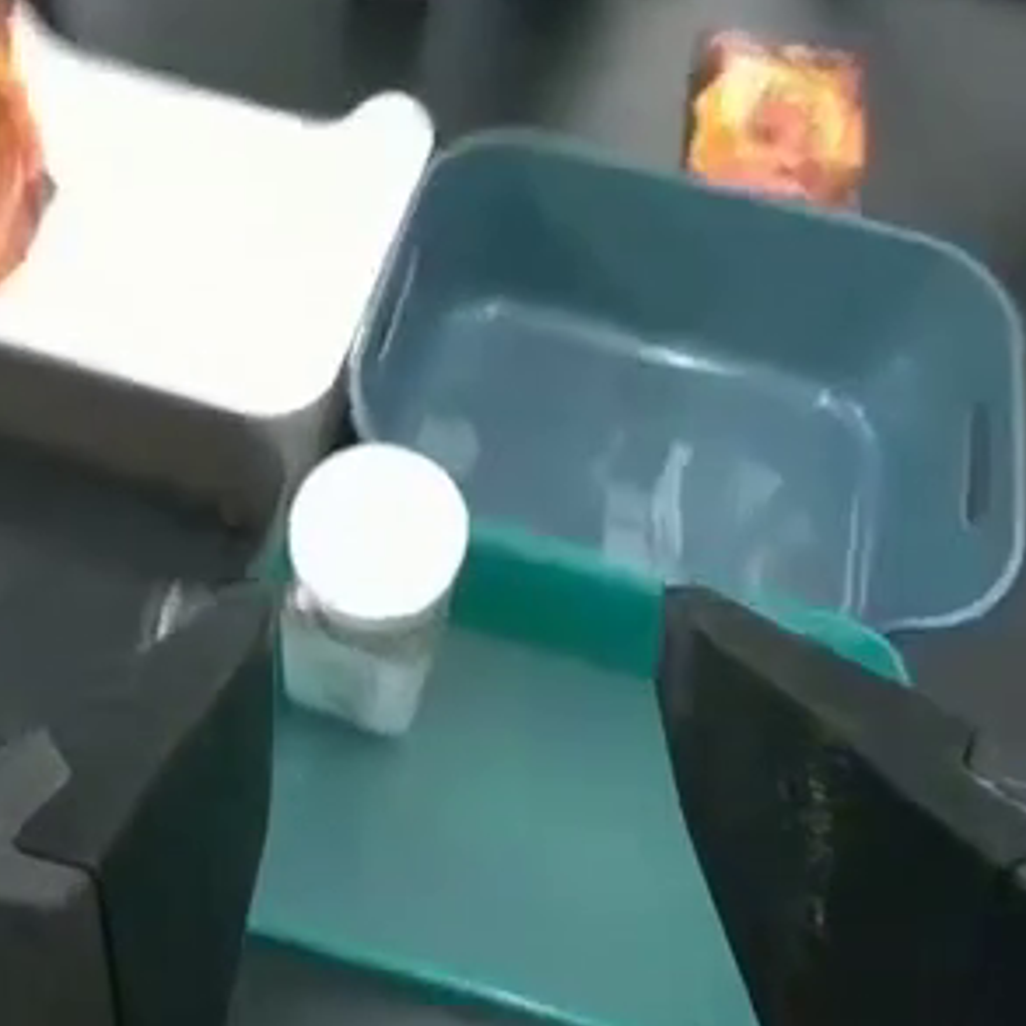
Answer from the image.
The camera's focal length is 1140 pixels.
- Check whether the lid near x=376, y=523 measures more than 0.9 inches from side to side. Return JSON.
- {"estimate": true}
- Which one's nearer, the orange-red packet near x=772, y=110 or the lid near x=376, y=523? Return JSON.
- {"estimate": "lid"}
